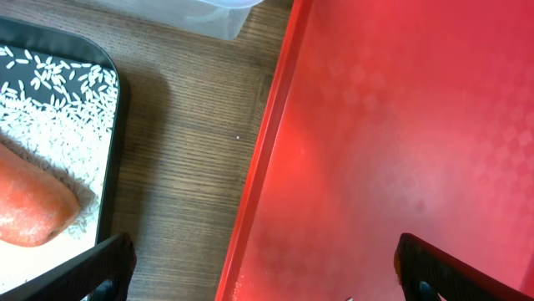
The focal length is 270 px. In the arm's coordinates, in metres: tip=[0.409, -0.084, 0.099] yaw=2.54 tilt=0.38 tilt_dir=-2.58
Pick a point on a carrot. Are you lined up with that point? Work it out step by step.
Carrot: pixel (39, 206)
Where the gripper would land: (243, 181)
Error right in the picture ~ -0.115 m
Error up in the picture ~ -0.004 m
Picture right, in the arm's axes = (cos(yaw), sin(yaw)) = (cos(2.54), sin(2.54)) = (-0.824, 0.566)
Picture up, in the arm's axes = (-sin(yaw), cos(yaw)) = (-0.566, -0.824)
Move = error right * picture right + error up * picture up = -0.115 * (-0.824, 0.566) + (-0.004) * (-0.566, -0.824) = (0.097, -0.062) m
Goal = tip + move = (0.409, -0.084) + (0.097, -0.062) = (0.506, -0.146) m
Distance to move = sqrt(0.097**2 + (-0.062)**2) = 0.115 m
Lined up (within 0.02 m)? 0.115 >= 0.02, so no
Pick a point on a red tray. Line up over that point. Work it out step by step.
Red tray: pixel (394, 155)
Where the gripper would land: (243, 181)
Error right in the picture ~ 0.121 m
Error up in the picture ~ 0.019 m
Picture right, in the arm's axes = (cos(yaw), sin(yaw)) = (cos(2.54), sin(2.54)) = (-0.824, 0.566)
Picture up, in the arm's axes = (-sin(yaw), cos(yaw)) = (-0.566, -0.824)
Move = error right * picture right + error up * picture up = 0.121 * (-0.824, 0.566) + 0.019 * (-0.566, -0.824) = (-0.110, 0.053) m
Goal = tip + move = (0.409, -0.084) + (-0.110, 0.053) = (0.299, -0.031) m
Distance to move = sqrt((-0.110)**2 + 0.053**2) = 0.122 m
Already lined up (within 0.02 m)? 0.122 >= 0.02, so no
